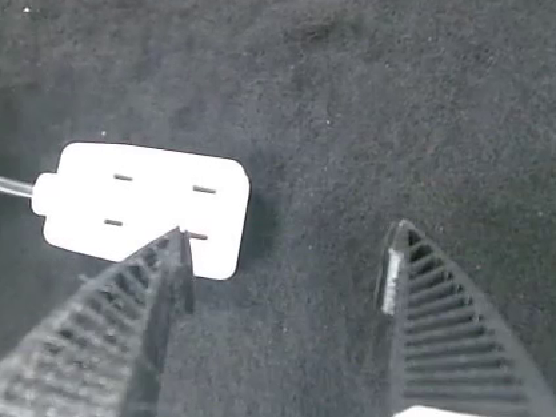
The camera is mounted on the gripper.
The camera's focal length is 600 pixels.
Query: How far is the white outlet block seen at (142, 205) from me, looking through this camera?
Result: About 14.9 cm
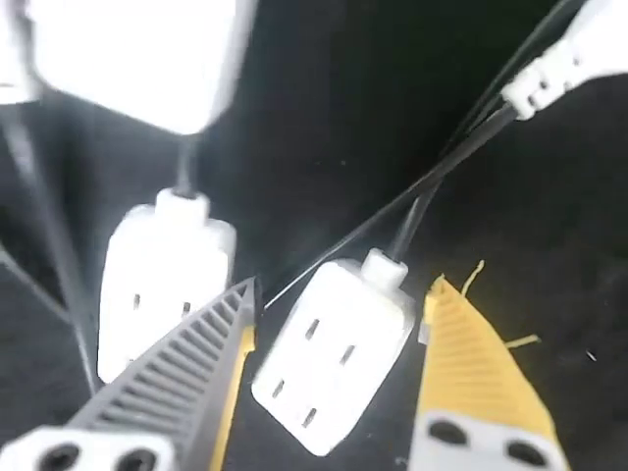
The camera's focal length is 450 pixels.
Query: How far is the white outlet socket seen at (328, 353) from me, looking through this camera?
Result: About 13.3 cm
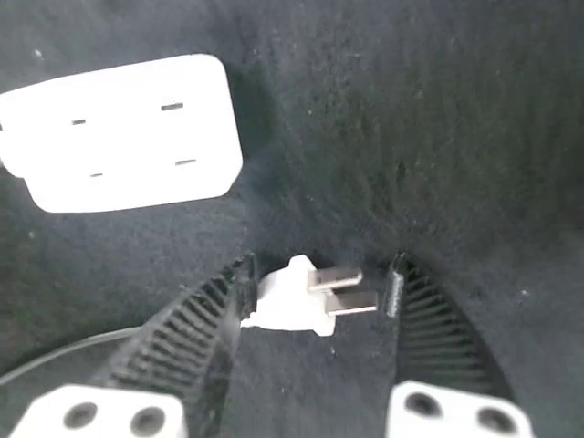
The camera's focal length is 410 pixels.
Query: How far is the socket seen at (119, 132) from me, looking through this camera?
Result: About 9.0 cm
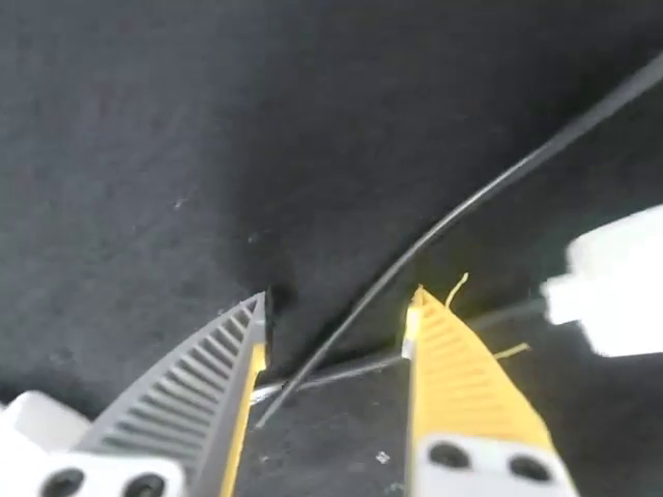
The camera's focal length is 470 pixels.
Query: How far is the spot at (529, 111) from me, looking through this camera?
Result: About 9.7 cm
